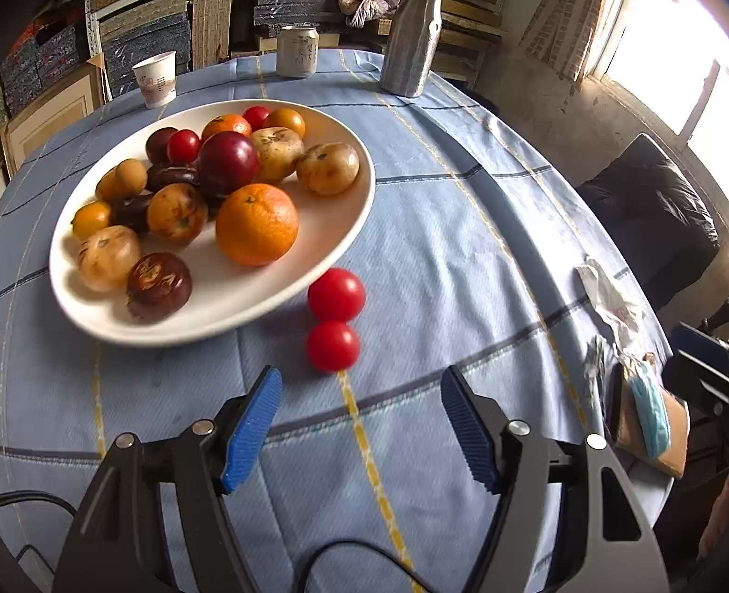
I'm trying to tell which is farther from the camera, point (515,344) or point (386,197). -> Point (386,197).
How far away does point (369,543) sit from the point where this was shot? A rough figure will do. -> 105 millimeters.
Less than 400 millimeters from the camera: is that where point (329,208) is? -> Yep.
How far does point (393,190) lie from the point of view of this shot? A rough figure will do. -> 229 millimeters.
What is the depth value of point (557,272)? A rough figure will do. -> 219 millimeters.
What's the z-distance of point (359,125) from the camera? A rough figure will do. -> 281 millimeters.
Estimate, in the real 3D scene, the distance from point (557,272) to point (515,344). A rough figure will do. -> 103 millimeters.
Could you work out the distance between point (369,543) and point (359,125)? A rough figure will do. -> 360 millimeters.
